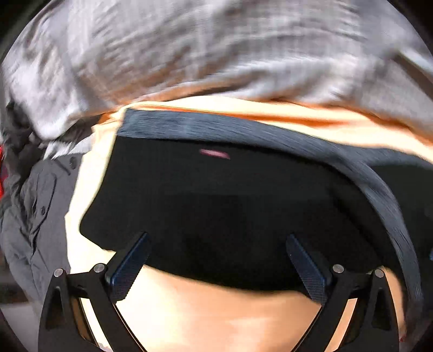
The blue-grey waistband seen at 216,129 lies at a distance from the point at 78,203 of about 9.1 in.
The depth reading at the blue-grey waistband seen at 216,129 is 7.4 in.
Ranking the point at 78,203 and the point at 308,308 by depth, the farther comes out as the point at 78,203.
